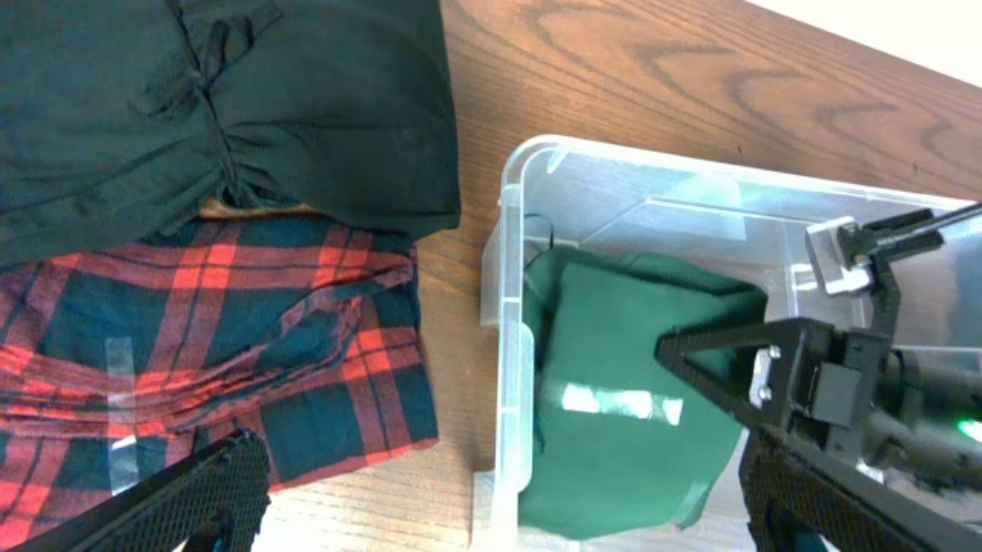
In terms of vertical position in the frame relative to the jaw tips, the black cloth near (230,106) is further up.
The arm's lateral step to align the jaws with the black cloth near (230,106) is 16.0 cm left.
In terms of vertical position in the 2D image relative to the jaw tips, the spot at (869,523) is further down.
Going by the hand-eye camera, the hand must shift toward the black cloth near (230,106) up.
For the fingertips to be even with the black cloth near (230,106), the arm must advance 24.4 cm.
